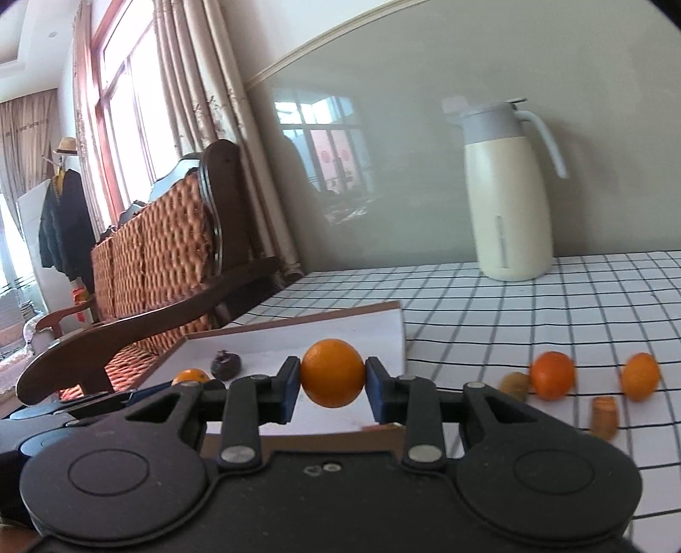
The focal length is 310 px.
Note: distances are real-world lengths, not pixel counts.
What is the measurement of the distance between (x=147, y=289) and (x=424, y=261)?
93.1 cm

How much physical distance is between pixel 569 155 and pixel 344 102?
47.6 cm

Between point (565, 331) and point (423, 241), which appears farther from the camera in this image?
point (423, 241)

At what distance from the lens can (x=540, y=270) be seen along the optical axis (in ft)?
1.36

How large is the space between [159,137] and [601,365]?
5.432 feet

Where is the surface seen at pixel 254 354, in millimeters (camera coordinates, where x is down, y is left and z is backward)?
(94, 111, -438)

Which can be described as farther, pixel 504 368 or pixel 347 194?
pixel 347 194

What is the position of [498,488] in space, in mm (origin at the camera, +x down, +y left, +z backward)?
(36, -30, -43)

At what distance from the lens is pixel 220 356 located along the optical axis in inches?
15.42

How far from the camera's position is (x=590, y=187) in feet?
1.32

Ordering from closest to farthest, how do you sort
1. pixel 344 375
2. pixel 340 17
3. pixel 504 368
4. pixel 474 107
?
pixel 344 375 < pixel 504 368 < pixel 474 107 < pixel 340 17

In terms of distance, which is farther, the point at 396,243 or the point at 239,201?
the point at 239,201

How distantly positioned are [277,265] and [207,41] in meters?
0.71

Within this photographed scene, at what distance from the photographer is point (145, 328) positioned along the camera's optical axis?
1.692 ft

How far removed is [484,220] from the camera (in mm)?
434

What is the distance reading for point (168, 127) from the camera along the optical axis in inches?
33.47

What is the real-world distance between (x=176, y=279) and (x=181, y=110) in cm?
52.4

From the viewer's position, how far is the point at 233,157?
0.75 metres

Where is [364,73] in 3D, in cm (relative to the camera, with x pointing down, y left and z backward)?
(-45.7, -6.6, -56.2)

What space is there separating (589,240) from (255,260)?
2.452 ft

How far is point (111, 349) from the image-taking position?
1.494 feet

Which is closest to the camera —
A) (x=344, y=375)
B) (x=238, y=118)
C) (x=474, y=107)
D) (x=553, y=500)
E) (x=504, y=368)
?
(x=553, y=500)

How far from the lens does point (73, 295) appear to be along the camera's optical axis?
1866 millimetres
